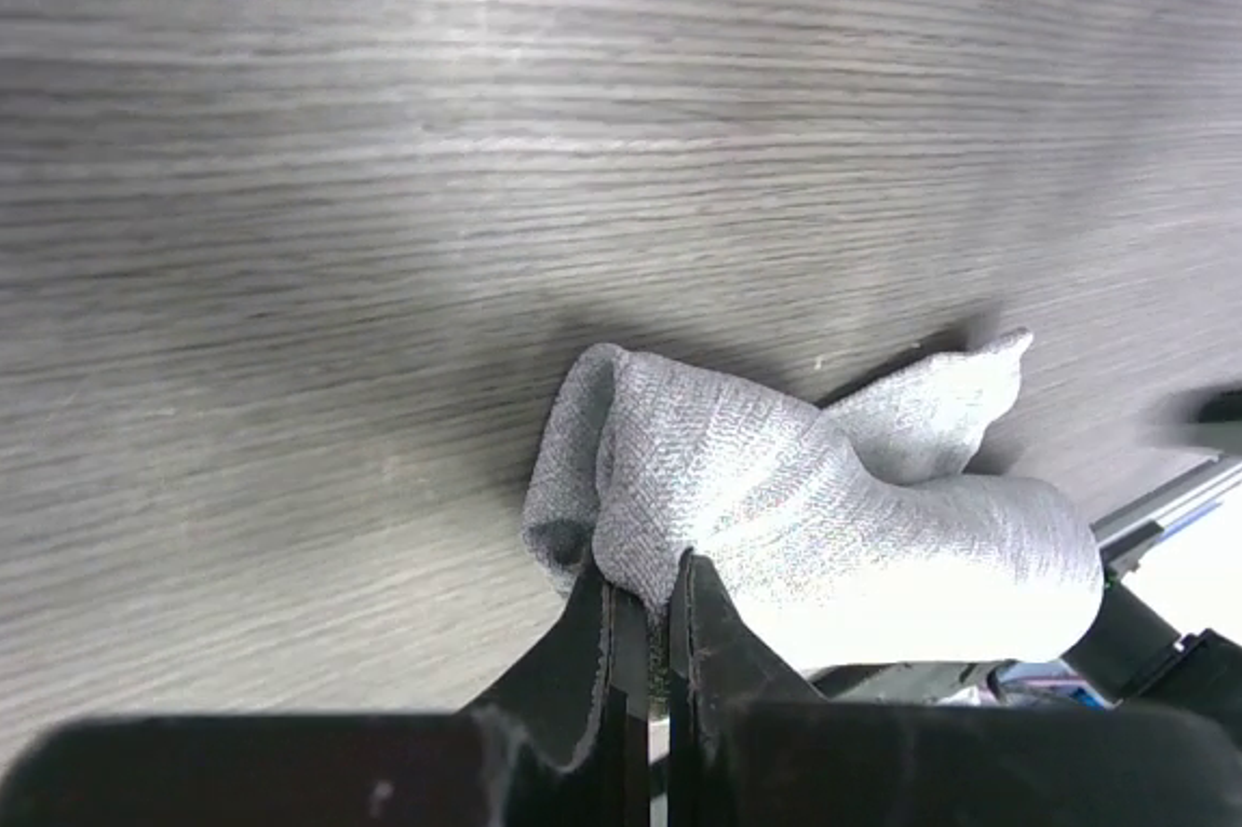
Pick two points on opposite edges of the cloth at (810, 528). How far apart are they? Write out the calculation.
Real span ≈ 5.6 cm
Endpoints: (806, 403), (816, 667)
Apparent span = √((816 − 806)² + (667 − 403)²) = 264 px
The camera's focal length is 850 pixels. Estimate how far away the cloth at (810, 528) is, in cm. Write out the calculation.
Depth = focal length × real span / apparent span = 850 × 5.6 / 264 = 18.0 cm
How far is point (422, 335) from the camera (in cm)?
11.5
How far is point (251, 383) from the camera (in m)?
0.104
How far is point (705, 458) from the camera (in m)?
0.141
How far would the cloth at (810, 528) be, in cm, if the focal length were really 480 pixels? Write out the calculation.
Depth = focal length × real span / apparent span = 480 × 5.6 / 264 = 10.2 cm
